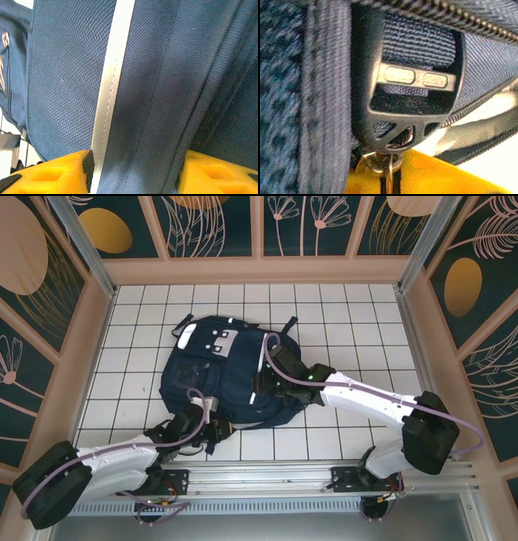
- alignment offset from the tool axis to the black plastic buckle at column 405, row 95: 0.4 cm right, 3.1 cm up
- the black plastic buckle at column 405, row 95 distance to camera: 7.5 cm
